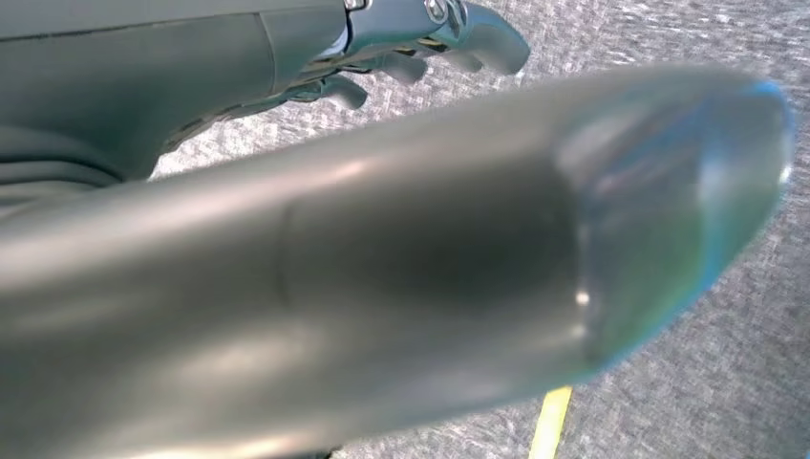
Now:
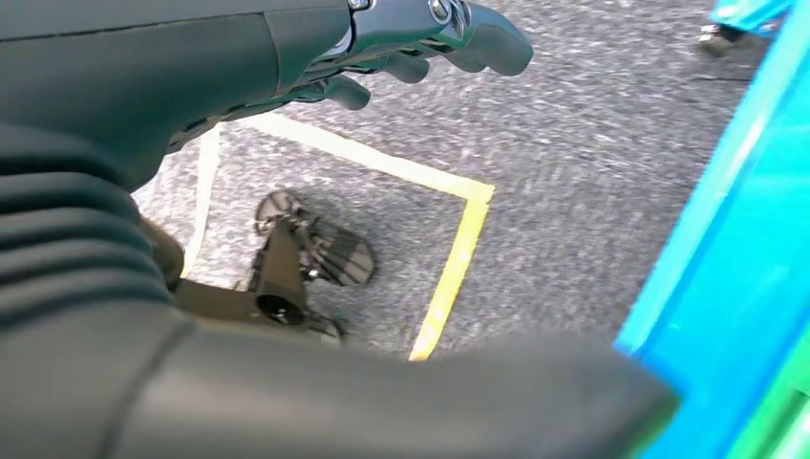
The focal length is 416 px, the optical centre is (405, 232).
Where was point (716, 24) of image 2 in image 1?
out of view
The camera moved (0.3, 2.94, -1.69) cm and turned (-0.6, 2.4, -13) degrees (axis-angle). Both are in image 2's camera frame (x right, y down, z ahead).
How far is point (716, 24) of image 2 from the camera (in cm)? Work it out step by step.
Match in image 1: out of view, so can't triangulate
Estimated depth ~ 46.9 cm
